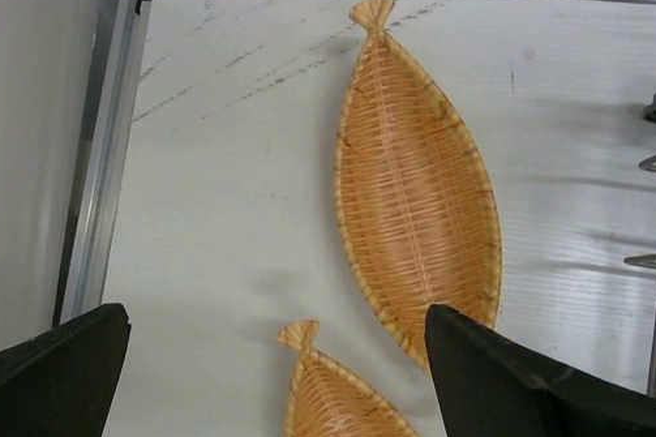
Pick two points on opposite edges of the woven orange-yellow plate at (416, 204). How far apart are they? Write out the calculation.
Actual size ≈ 10.3 cm
Opposite edges: (337, 201), (482, 159)
Apparent size = √((482 − 337)² + (201 − 159)²) = 151 px
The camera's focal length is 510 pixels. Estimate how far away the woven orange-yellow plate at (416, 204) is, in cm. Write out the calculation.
Distance = focal length × actual size ÷ apparent size = 510 × 10.3 ÷ 151 = 34.8 cm
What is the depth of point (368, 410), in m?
0.350
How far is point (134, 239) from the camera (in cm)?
40.5
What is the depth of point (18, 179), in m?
0.427
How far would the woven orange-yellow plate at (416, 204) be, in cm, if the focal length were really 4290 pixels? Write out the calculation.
Distance = focal length × actual size ÷ apparent size = 4290 × 10.3 ÷ 151 = 292.6 cm
